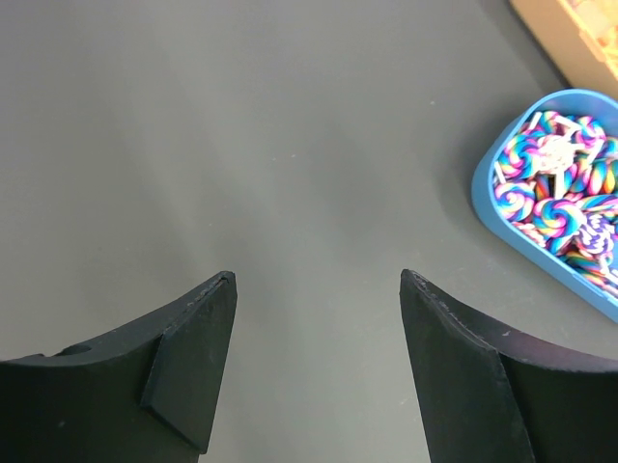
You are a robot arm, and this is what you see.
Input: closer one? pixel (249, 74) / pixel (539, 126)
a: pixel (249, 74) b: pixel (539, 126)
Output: b
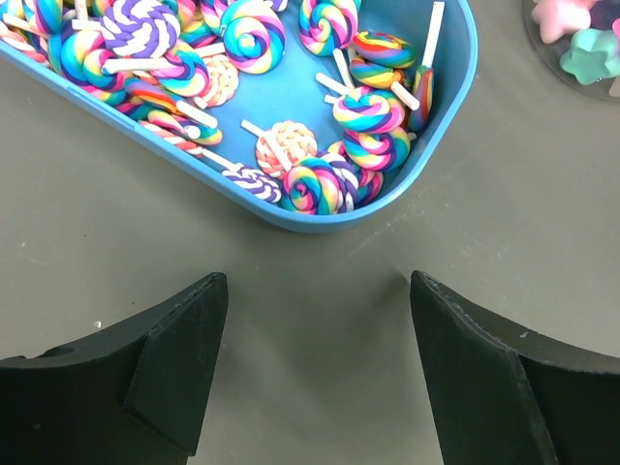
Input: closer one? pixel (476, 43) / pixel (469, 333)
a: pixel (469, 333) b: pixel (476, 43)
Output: a
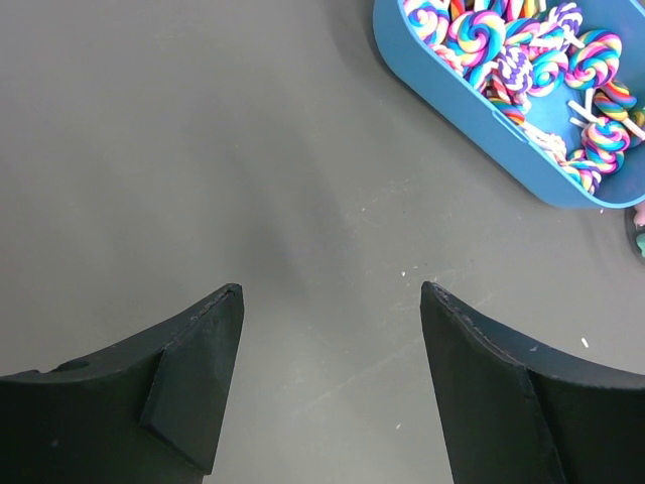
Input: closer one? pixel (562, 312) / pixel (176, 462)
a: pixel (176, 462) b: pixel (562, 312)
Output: a
